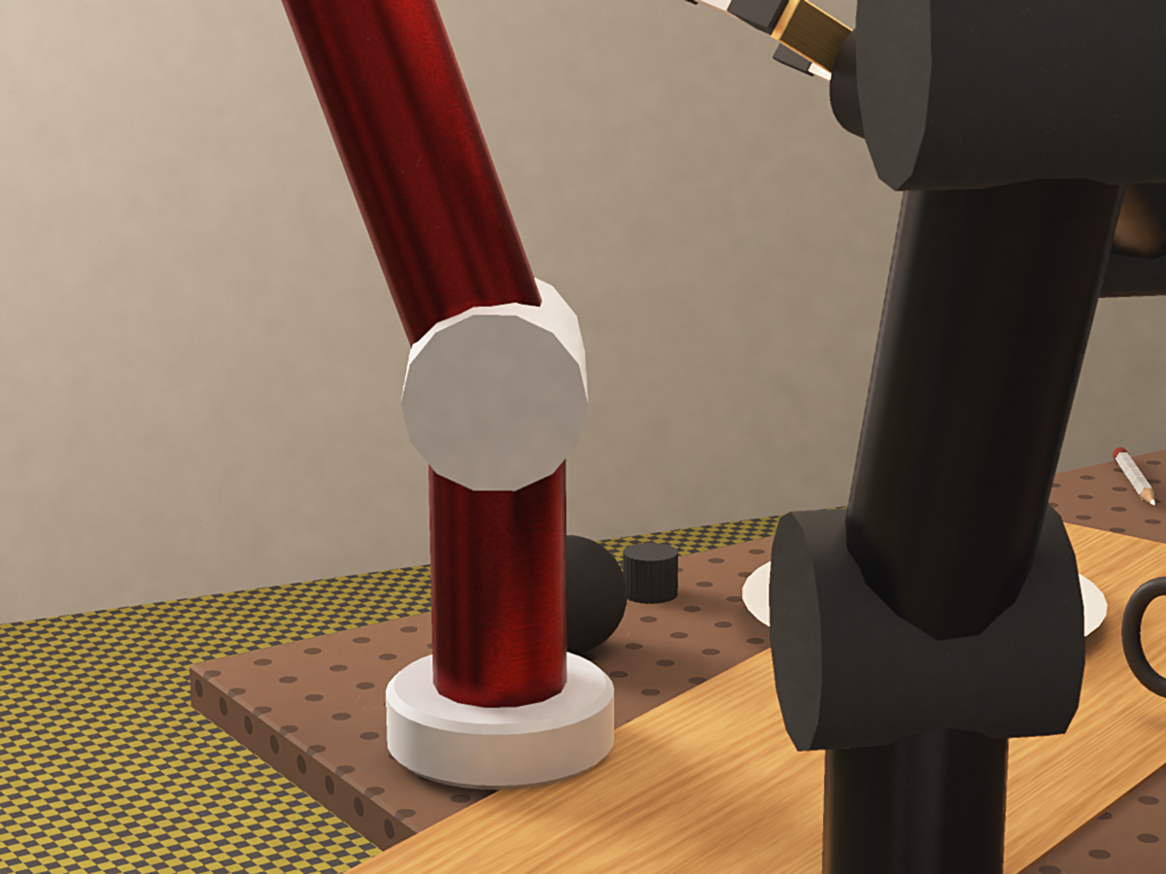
> Quick one: depth of the spot at pixel [416, 713]? No need to be exact.
1.3 meters
> Tell me the distance from the camera to the cap near [651, 573]. No need to be exact.
1.5 meters
> What is the distance between the cap near [651, 573] and the pencil near [1134, 475], measured point to point? No need to be exact.
0.4 meters
> How far from the camera would you say the pencil near [1134, 475] is? No need to be exact.
1.8 meters
